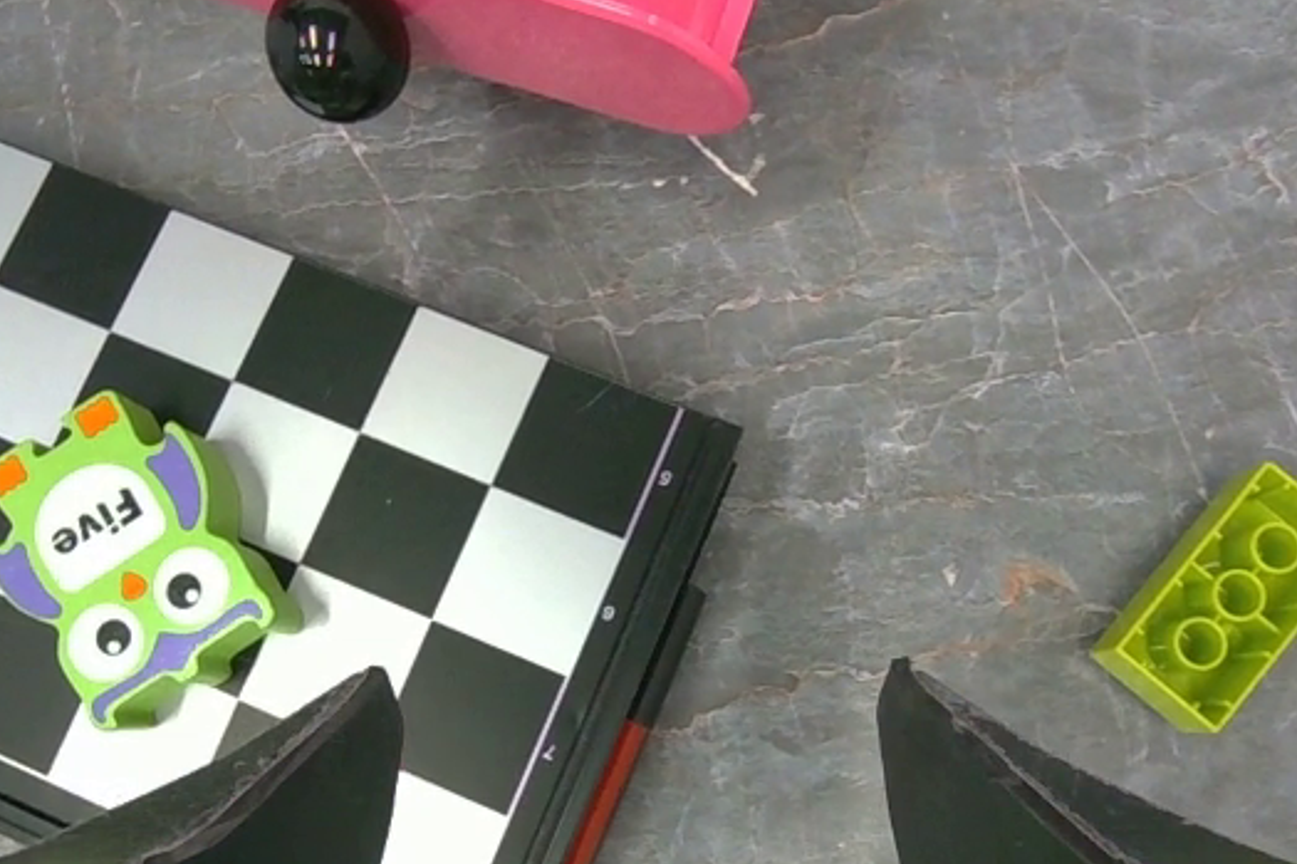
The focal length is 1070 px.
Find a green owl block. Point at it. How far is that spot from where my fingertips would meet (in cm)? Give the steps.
Where the fingertips would meet: pixel (636, 693), depth ≈ 15.0 cm
Green owl block: pixel (124, 568), depth ≈ 24.2 cm
Forward = object depth − fingertip depth = 24.2 − 15.0 = 9.2 cm
Right of the fingertips ≈ -11.7 cm
Down from the fingertips ≈ -1.8 cm
Total distance = √(forward² + right² + down²) = √(9.2² + (-11.7)² + (-1.8)²) = 15.0 cm
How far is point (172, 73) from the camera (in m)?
0.321
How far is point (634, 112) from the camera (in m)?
0.252
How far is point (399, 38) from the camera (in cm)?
23.3
